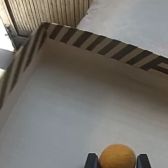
### farther from camera: the spot at x=142, y=30 than the tan round fruit @ x=118, y=165? (Y/N)
Y

### What distance separates the striped-rim tray @ x=125, y=56 from the camera, in inches?
6

### Depth estimate for the spot at x=57, y=118, please. Give it in inches.
6

### Is the spot at x=101, y=104 farther from the camera than the spot at x=139, y=33? (Y/N)
N

### camera to the spot at x=90, y=46 distance pls
Give it in inches.
6

### Determine whether the spot at x=111, y=98 is positioned at a distance of less than 9 inches from the camera. (Y/N)
Y

### How far away from the viewer does the spot at x=90, y=164 sit, in inches?
4

